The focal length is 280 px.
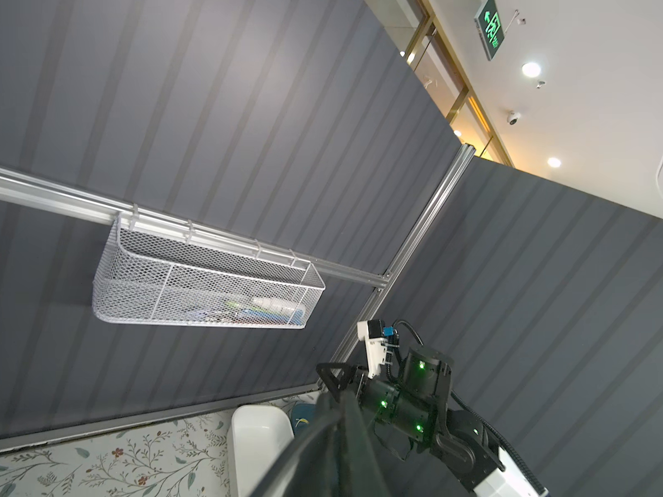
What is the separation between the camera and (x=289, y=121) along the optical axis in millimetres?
525

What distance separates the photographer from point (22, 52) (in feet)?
1.058

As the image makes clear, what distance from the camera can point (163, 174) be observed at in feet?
1.497

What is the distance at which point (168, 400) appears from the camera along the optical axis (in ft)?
2.302

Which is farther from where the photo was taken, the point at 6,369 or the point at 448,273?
the point at 448,273

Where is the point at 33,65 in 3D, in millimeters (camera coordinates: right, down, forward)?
(-349, -200, 331)

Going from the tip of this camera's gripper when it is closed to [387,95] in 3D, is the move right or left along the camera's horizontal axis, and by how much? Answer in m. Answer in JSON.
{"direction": "right", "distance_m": 0.124}

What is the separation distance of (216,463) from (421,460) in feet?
1.829

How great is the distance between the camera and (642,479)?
0.522 meters

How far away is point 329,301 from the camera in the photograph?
87.8 centimetres

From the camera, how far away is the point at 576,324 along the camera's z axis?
2.057 feet

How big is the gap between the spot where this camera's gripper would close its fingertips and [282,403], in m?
0.915

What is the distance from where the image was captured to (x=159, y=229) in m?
0.471

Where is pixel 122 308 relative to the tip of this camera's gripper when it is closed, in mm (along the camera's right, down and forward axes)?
(-291, 28, 298)

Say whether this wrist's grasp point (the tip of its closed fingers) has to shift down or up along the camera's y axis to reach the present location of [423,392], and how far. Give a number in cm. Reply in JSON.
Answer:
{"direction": "down", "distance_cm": 15.0}

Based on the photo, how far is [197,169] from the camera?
480 mm

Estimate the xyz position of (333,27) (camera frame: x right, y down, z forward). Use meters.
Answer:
(0.004, -0.360, 0.488)

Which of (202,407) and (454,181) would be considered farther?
(454,181)

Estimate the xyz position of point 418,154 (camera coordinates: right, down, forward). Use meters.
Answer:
(0.243, -0.243, 0.775)

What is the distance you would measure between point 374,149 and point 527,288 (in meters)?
0.509

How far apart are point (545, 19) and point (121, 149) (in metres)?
2.369

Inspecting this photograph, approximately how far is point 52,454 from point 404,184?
94.1 centimetres

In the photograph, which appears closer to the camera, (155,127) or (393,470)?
(155,127)

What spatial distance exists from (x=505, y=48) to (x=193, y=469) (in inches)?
112.96

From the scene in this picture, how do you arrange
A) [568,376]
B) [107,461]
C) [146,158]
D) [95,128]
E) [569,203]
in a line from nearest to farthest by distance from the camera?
[95,128] → [146,158] → [107,461] → [568,376] → [569,203]

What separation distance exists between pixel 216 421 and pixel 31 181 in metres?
0.631

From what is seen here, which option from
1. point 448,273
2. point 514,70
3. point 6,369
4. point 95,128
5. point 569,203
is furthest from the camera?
point 514,70
